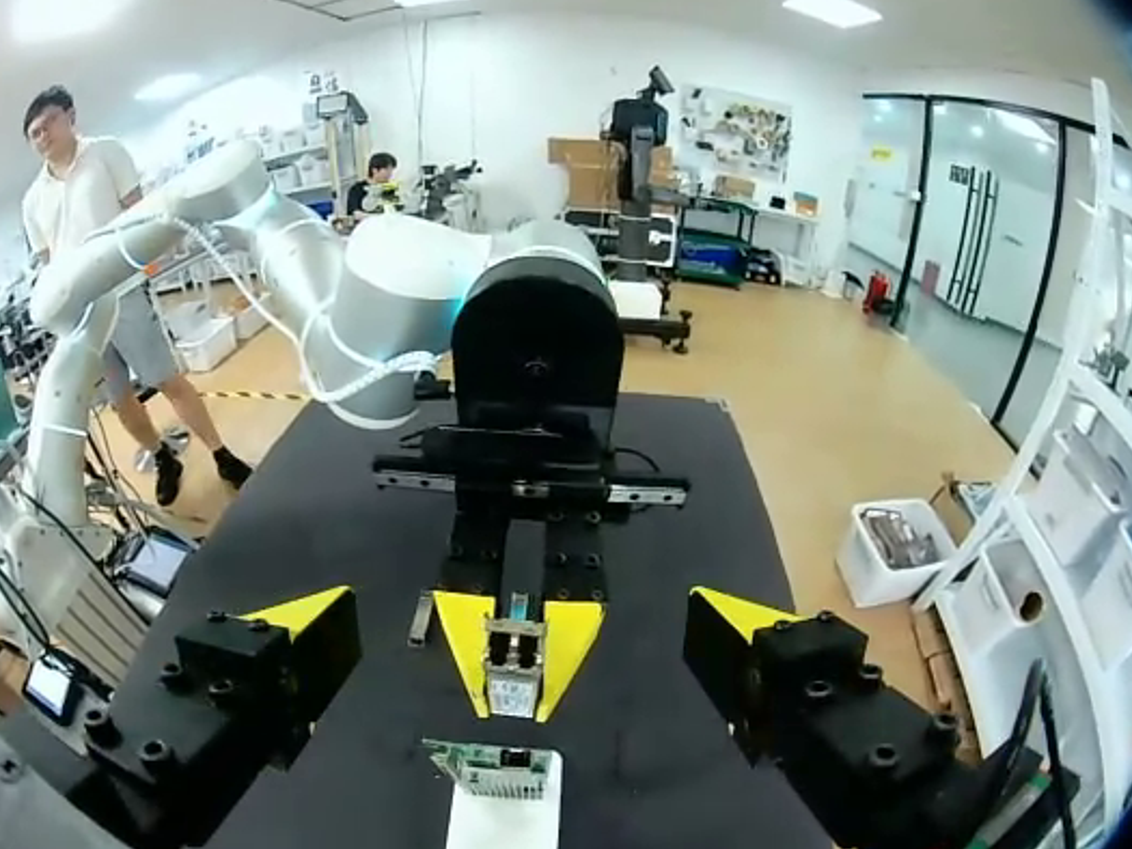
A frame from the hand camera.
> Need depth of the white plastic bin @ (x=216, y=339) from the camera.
~242.1 centimetres
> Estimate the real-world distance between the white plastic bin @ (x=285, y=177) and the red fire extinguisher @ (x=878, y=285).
~497.0 centimetres
